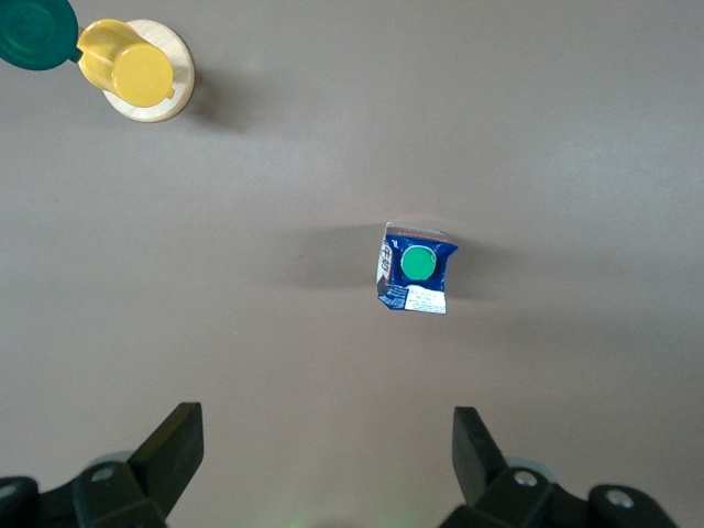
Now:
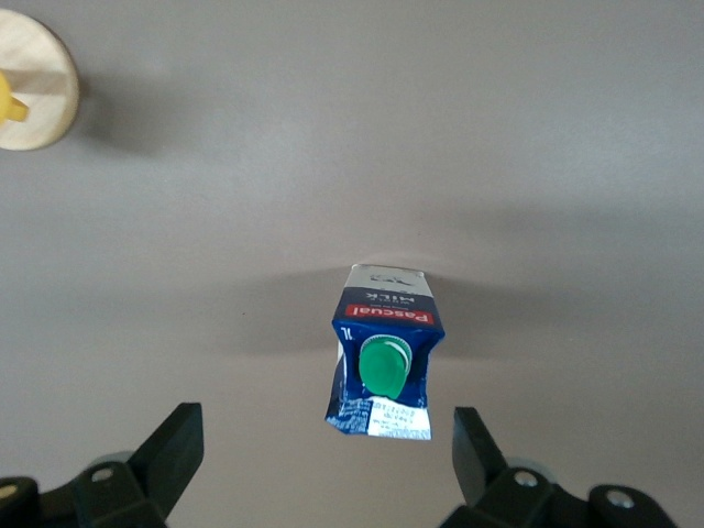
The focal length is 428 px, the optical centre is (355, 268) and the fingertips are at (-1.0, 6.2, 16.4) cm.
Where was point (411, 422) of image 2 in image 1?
[434, 301]
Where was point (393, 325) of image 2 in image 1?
[425, 240]
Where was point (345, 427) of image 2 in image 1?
[390, 303]
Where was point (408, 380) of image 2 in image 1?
[433, 274]
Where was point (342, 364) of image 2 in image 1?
[389, 266]
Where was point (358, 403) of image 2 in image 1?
[399, 289]
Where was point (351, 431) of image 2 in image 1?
[393, 307]
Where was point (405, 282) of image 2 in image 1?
[428, 230]
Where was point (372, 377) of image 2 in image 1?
[410, 269]
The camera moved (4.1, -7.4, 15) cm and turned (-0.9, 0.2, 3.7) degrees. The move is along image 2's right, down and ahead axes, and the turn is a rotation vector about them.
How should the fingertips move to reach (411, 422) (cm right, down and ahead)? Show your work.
Same point in image 1: (434, 301)
Lens distortion: small
With the camera's turn undone = (434, 301) rotated by (0.9, -0.2, -3.7) degrees = (434, 289)
Parallax in y = 289 - 422 = -133 px
Pixels from centre = 289 - 268 = 21 px
Depth = (focal length * move down - pixels from centre * move ahead) / parallax = (428 * (-7.4) - 21 * 15) / (-133) = (-3167.2 - 315) / (-133) = -3482.2 / (-133) = 26.2 cm
Right of the camera = (x - centre x) * depth / focal length = (411 - 355) * 26.2 / 428 = 3.4 cm
Down from the camera = (y - centre y) * depth / focal length = (422 - 268) * 26.2 / 428 = 9.4 cm
From the fingertips = (right, down, depth) - fingertips = (3.4, 9.4, 26.2) - (-1.0, 6.2, 16.4) = (4.4, 3.2, 9.8) cm
Would the fingertips close on that exact spot? no
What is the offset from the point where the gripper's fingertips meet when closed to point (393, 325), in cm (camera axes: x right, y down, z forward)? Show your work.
Same point in image 1: (425, 240)
Lens distortion: small
With the camera's turn undone = (425, 240) rotated by (0.9, -0.2, -3.7) degrees = (421, 229)
Parallax in y = 229 - 325 = -96 px
Pixels from centre = 229 - 268 = -39 px
Depth = (focal length * move down - pixels from centre * move ahead) / parallax = (428 * (-7.4) - (-39) * 15) / (-96) = (-3167.2 - (-585)) / (-96) = -2582.2 / (-96) = 26.9 cm
Right of the camera = (x - centre x) * depth / focal length = (393 - 355) * 26.9 / 428 = 2.4 cm
Down from the camera = (y - centre y) * depth / focal length = (325 - 268) * 26.9 / 428 = 3.6 cm
From the fingertips = (right, down, depth) - fingertips = (2.4, 3.6, 26.9) - (-1.0, 6.2, 16.4) = (3.4, -2.6, 10.5) cm
Would the fingertips close on that exact spot? no
